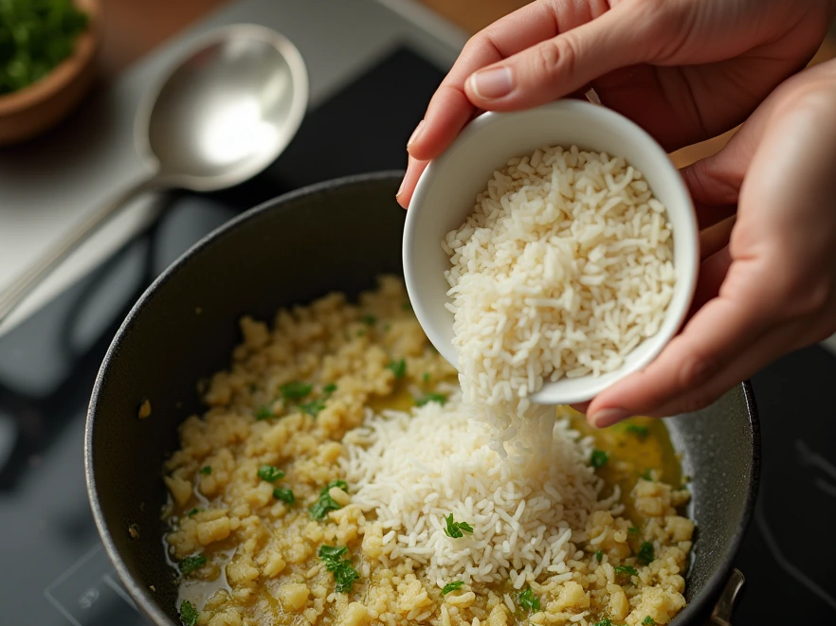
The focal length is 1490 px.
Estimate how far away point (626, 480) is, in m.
0.613
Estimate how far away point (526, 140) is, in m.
0.536
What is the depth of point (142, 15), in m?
0.794
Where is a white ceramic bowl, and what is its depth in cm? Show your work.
Pixel: (472, 177)
Opposite edges: (408, 212), (696, 223)
Size in pixels = √((696 − 408)² + (223 − 212)²) = 288 px
Real size ≈ 10.2 cm
Depth = focal length × real size ÷ size in pixels = 1490 × 10.2 ÷ 288 = 52.8 cm
